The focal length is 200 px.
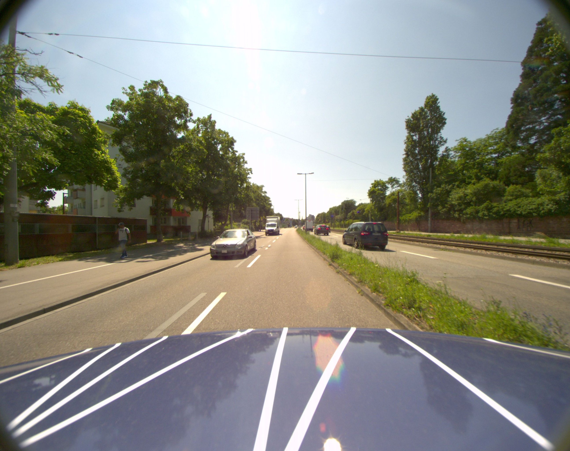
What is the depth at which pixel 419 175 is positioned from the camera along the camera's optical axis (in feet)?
110

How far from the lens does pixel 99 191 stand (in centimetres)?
2746

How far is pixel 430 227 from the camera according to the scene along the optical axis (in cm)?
3182

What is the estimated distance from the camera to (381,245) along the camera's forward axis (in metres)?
10.7

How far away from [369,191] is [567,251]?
39903 mm

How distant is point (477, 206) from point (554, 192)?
25.5 ft

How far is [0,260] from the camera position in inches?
352

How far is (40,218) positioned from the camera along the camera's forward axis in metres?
10.4

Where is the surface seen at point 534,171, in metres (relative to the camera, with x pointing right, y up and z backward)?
(27.81, 6.27, -22.36)

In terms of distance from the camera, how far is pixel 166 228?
30.2m

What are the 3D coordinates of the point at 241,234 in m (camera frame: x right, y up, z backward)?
(-2.62, -0.41, -11.68)

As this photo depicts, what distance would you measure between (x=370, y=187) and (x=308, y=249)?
45190mm

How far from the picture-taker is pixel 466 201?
84.3ft

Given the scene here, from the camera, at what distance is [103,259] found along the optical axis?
9.79 m

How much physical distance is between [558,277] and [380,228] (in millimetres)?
7104

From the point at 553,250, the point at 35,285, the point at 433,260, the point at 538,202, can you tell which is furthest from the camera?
the point at 538,202

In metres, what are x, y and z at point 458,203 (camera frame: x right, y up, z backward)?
(22.76, 3.17, -26.48)

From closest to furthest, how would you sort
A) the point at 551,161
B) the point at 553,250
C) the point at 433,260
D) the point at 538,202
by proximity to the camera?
the point at 433,260 < the point at 553,250 < the point at 551,161 < the point at 538,202

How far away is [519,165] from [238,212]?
52.1 metres

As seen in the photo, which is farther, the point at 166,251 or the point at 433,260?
the point at 166,251

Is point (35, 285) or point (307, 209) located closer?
point (35, 285)

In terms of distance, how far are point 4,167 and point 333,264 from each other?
11773mm

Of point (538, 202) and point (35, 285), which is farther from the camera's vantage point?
point (538, 202)
